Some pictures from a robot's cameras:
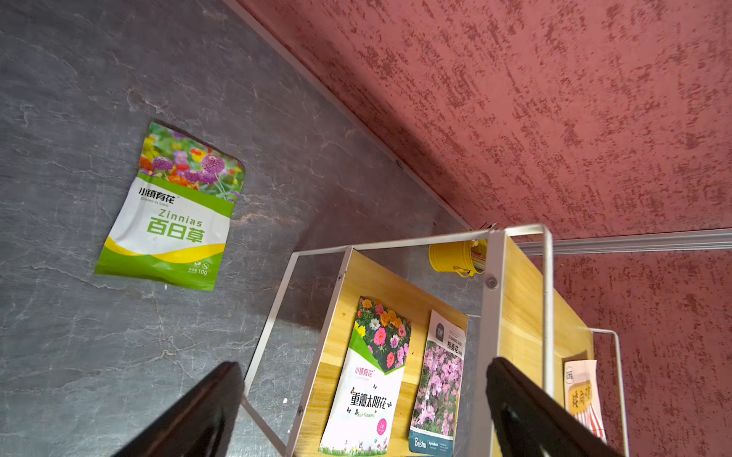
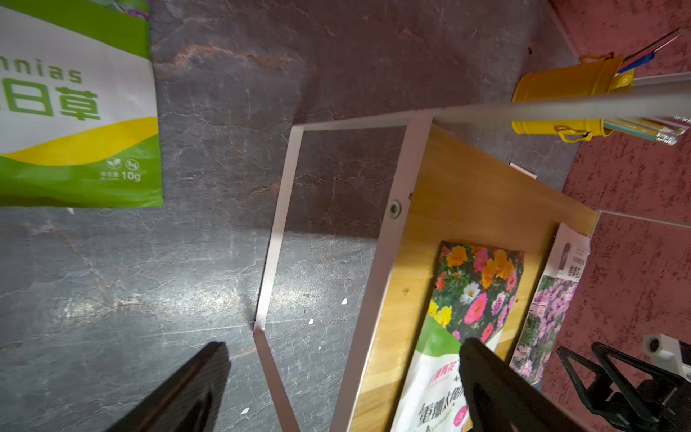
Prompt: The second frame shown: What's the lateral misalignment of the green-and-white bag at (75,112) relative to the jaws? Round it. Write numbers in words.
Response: Seventeen centimetres to the left.

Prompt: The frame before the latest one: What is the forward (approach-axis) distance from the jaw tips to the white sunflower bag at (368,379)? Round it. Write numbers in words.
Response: Thirteen centimetres.

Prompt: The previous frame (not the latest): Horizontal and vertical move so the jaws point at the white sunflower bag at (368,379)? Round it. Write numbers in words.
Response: One centimetre to the right, nineteen centimetres down.

